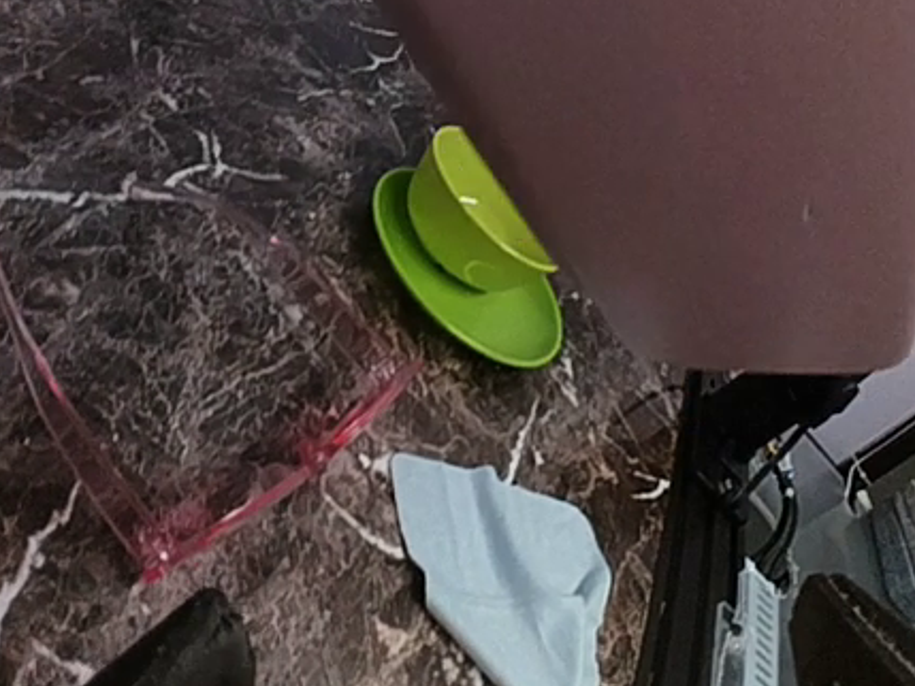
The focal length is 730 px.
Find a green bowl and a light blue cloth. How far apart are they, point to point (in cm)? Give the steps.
Green bowl: at (472, 229), depth: about 39.9 cm
Light blue cloth: at (519, 578), depth: about 30.4 cm
Gap in the image plane: about 15.9 cm
Depth gap = 39.9 - 30.4 = 9.5 cm
Total distance = sqrt(gap in the image plane^2 + depth gap^2) = sqrt(15.9^2 + 9.5^2) = 18.5 cm
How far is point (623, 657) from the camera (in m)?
0.32
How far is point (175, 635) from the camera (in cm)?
7.6
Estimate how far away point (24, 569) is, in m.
0.16
